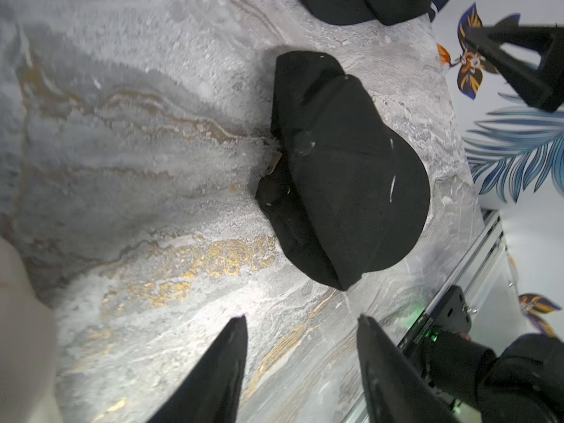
1. How far are the gripper fingertips from the top black cap located at (338, 6) (inches)? Answer in a sentence.
I'd put it at 11.8 inches.
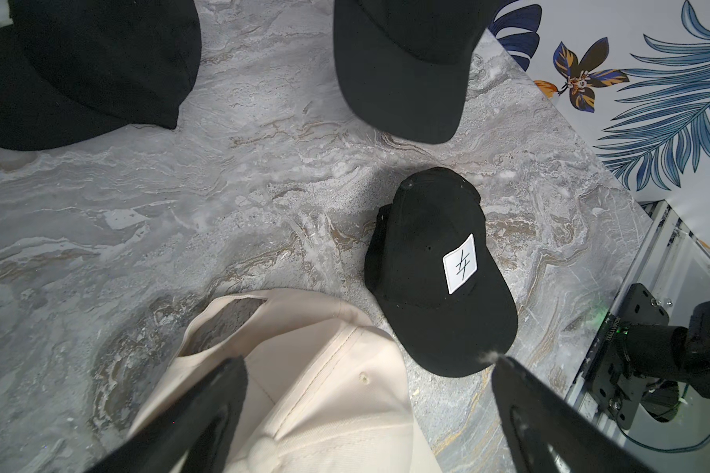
2. How far are the gripper fingertips from the cap located at (433, 278) (inches)? Answer in a sentence.
I'd put it at 7.5 inches.
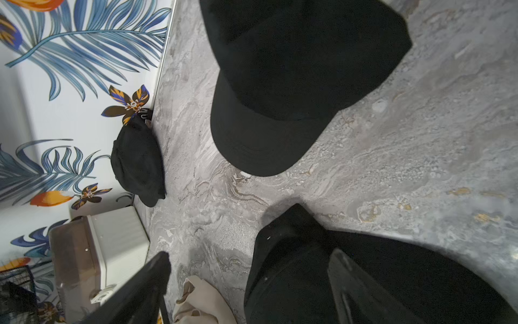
3. How far are the gripper fingertips from the black cap located at (137, 166) (inches)? Answer in a sentence.
I'd put it at 16.9 inches.
